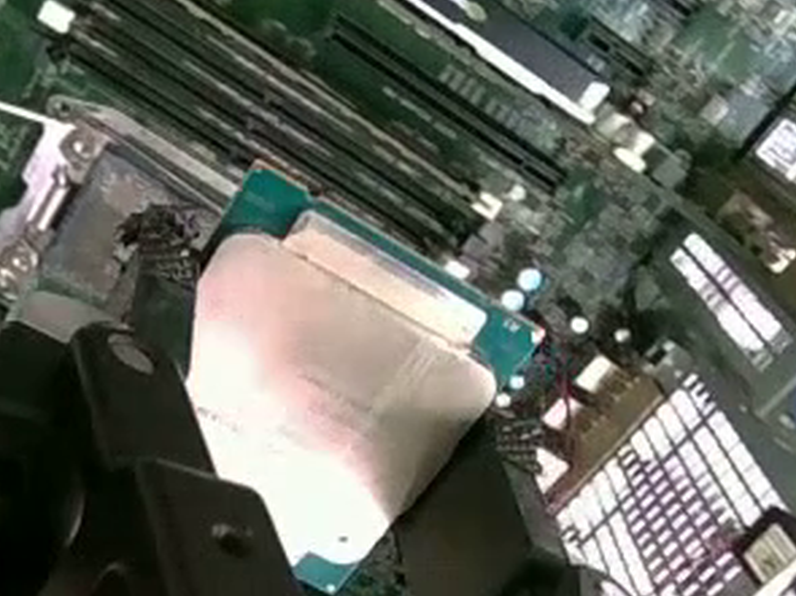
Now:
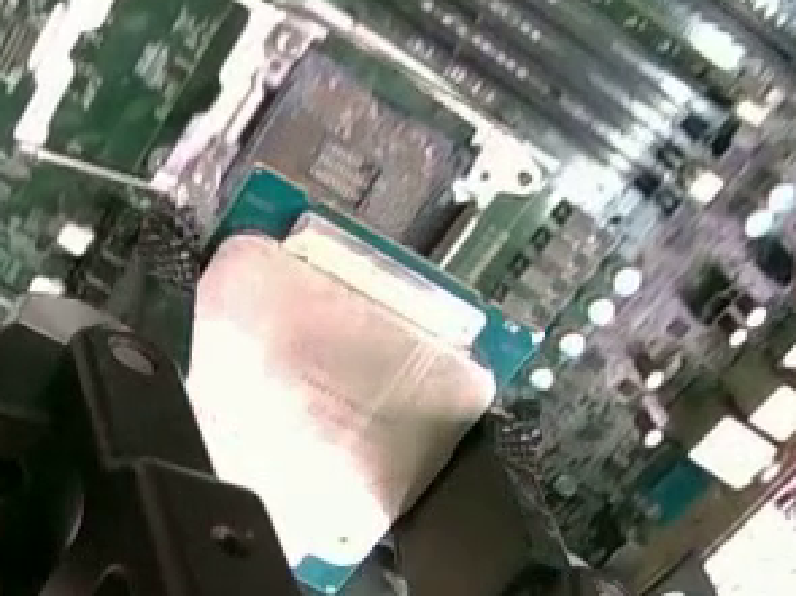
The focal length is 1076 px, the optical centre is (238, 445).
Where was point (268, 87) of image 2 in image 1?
[72, 183]
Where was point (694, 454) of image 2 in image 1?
hidden
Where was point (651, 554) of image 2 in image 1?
hidden
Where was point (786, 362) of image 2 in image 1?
[545, 422]
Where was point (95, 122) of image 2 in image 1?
out of view
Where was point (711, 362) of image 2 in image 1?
hidden
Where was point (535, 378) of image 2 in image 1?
hidden
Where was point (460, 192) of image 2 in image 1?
hidden
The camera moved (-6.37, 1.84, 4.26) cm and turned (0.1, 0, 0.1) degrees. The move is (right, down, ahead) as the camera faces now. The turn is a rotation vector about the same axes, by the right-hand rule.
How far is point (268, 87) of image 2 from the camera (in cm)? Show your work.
In image 1: (72, 183)
Lens distortion: small
Corrected for the turn = (72, 183) rotated by (-0.1, 0, -0.1) degrees = (72, 185)
Shift in x = 72 − 268 = -196 px
Pixels from centre = 72 − 238 = -166 px
Depth = (focal length × move right − pixels from centre × move ahead) / shift = (1076 × (-6.37) − (-166) × 4.26) / (-196) = (-6854.12 − (-707.16)) / (-196) = -6146.96 / (-196) = 31.4 cm
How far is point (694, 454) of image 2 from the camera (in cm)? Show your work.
In image 1: hidden, so can't triangulate
Depth ≈ 33.5 cm
